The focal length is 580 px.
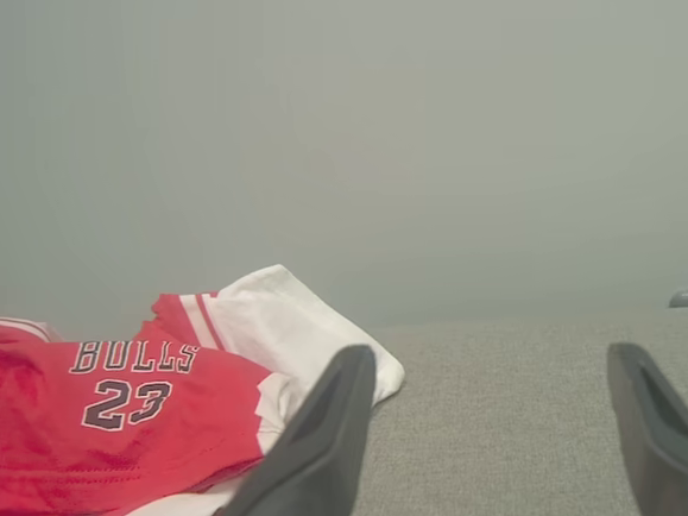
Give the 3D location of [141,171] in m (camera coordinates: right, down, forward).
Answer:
(-0.236, -0.104, 0.791)

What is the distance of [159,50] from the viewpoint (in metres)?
0.73

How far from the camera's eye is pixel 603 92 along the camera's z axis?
629 millimetres

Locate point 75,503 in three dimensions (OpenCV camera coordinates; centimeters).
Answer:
(-11.2, 10.5, 28.0)

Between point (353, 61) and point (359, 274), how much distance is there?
0.26m

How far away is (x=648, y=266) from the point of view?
27.32 inches

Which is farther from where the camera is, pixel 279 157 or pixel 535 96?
pixel 279 157

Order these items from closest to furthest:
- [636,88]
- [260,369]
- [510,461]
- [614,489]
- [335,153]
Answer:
[614,489]
[510,461]
[260,369]
[636,88]
[335,153]

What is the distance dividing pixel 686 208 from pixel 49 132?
0.77 meters

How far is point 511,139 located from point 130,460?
1.744 ft

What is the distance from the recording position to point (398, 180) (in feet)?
2.37

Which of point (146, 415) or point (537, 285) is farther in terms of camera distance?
point (537, 285)

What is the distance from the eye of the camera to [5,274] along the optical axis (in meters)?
0.90

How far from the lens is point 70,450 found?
286mm

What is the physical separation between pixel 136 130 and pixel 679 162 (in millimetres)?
643

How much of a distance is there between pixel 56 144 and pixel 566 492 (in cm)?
73.7

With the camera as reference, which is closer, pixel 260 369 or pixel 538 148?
pixel 260 369

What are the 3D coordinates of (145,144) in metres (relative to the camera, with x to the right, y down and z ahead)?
(-0.228, -0.134, 0.776)

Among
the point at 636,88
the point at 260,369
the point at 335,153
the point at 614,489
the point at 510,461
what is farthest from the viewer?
the point at 335,153

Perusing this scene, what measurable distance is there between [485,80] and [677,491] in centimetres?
64.5

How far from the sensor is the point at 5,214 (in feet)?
2.81

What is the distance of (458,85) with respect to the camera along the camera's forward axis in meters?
0.67

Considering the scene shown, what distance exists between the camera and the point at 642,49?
1.975ft
